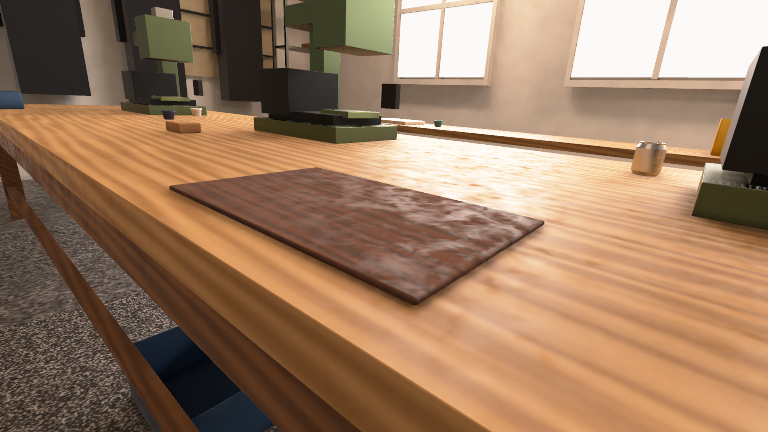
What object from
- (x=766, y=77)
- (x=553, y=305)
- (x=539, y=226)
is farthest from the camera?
(x=766, y=77)

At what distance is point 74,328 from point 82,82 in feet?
11.48

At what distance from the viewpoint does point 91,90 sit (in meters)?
4.22

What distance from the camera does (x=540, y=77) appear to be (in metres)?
4.25

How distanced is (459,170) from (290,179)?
44.7 centimetres

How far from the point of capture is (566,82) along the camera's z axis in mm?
3964

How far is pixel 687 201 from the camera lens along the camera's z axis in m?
0.74

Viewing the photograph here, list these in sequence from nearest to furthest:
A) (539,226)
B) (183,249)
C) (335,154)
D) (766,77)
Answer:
(183,249) → (539,226) → (766,77) → (335,154)

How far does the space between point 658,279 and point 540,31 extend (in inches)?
180.94

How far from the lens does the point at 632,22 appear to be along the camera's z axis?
11.557 ft

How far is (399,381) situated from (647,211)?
0.62m

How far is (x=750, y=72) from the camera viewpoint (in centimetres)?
64.6

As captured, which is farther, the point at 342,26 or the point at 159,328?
the point at 159,328

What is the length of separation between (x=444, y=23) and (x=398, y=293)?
5.21 meters

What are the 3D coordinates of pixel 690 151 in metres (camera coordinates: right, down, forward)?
(1.671, -0.352, 2.003)

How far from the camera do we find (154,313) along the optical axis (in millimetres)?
1736

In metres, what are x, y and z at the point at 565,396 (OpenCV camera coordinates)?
(0.108, 0.108, 0.219)

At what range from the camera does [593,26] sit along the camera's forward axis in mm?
3732

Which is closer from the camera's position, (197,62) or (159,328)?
(159,328)

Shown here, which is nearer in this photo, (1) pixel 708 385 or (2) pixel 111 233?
(1) pixel 708 385

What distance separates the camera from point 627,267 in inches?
16.03

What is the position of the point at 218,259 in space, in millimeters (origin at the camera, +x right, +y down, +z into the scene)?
(-170, 45, 377)

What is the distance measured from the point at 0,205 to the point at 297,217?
4.10 m
